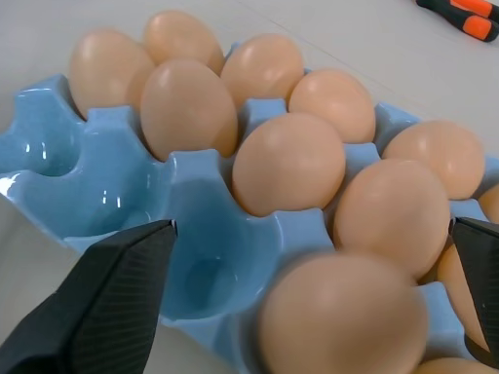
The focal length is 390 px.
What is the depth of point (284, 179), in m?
0.134
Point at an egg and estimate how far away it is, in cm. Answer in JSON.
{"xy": [343, 326], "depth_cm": 9.4}
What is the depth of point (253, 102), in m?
0.169
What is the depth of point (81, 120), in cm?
17.3
